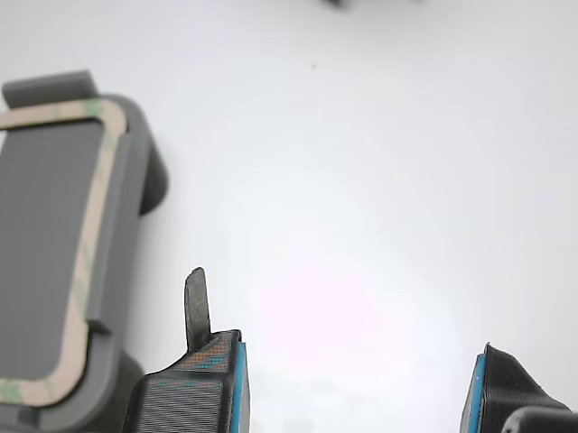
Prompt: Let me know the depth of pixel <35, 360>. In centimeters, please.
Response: Looks like 23.4 cm.

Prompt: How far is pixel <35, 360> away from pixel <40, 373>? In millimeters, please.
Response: My estimate is 6 mm.

